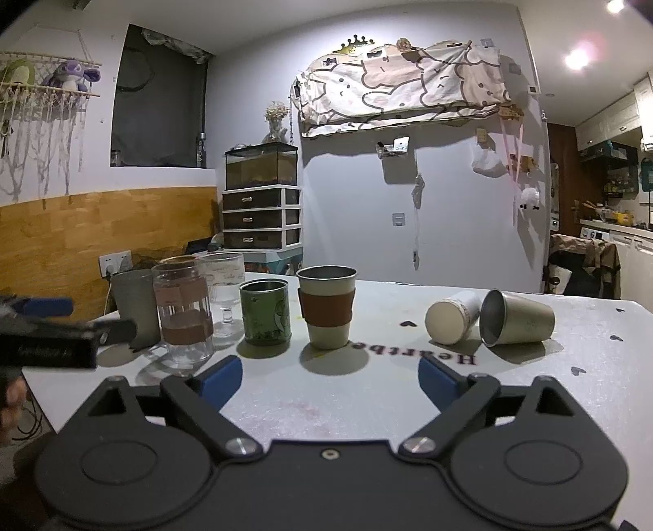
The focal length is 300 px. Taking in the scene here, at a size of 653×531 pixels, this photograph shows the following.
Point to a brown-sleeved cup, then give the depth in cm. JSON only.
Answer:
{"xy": [327, 313], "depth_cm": 39.9}

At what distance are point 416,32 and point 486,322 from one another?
1374 mm

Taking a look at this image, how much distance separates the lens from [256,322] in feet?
1.383

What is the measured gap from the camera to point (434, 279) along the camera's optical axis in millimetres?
1294

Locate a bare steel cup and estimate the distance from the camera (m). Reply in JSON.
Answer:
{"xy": [516, 323], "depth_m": 0.354}

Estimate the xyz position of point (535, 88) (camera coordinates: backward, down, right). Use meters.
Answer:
(-0.886, -0.847, 0.872)

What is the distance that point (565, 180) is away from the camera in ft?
8.127

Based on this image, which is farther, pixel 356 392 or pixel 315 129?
pixel 315 129

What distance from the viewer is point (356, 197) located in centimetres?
134.6

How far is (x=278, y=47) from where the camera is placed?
127.7 centimetres

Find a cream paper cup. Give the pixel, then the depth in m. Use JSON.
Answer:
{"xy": [449, 321], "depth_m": 0.400}

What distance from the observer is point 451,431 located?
60 millimetres

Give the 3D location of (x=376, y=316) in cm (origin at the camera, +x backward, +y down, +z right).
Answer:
(-53.9, 5.7, 7.6)

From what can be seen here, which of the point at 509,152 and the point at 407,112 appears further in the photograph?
the point at 407,112

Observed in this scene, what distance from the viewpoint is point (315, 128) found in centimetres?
128.5

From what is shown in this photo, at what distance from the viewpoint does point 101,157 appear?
3.024 ft

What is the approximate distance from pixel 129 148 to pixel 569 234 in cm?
384.2

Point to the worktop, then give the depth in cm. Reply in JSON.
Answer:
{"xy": [367, 392], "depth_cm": 31.4}

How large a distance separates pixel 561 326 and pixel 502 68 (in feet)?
3.809

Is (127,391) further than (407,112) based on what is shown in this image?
No

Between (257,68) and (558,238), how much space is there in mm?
1770
